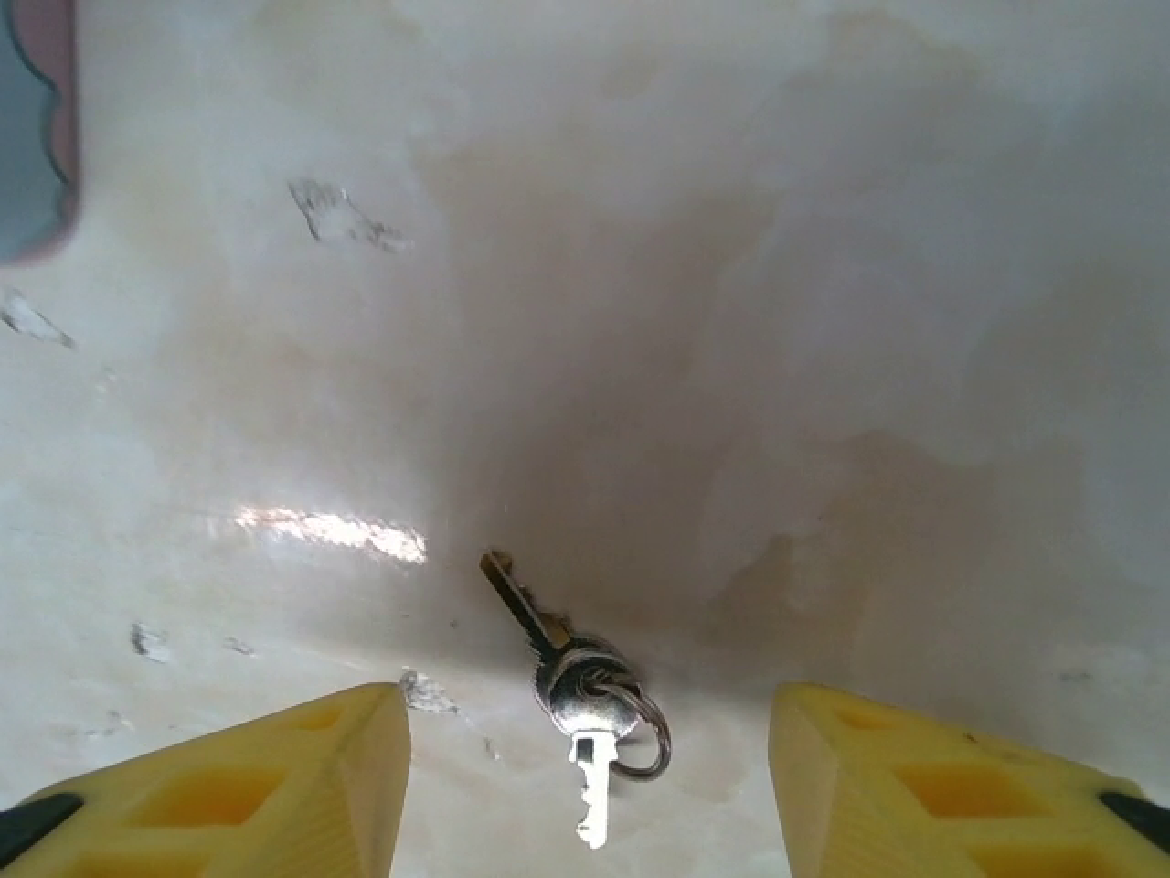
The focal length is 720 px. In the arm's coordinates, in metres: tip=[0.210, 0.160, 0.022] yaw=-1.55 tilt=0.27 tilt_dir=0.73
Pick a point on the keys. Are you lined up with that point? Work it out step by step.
Keys: pixel (582, 703)
Where the gripper would land: (602, 672)
Error right in the image ≈ -0.003 m
Error up in the image ≈ -0.006 m
Image right, in the arm's axes = (cos(yaw), sin(yaw)) = (cos(-1.55), sin(-1.55)) = (0.021, -1.000)
Image up, in the arm's axes = (-sin(yaw), cos(yaw)) = (1.000, 0.021)
Move = error right × image right + error up × image up = -0.003 × (0.021, -1.000) + (-0.006) × (1.000, 0.021) = (-0.006, 0.003) m
New position = tip + move = (0.210, 0.160) + (-0.006, 0.003) = (0.204, 0.163) m
Distance to move = √((-0.006)² + 0.003²) = 0.007 m
Lined up (within 0.02 m)? 0.007 < 0.02, so yes
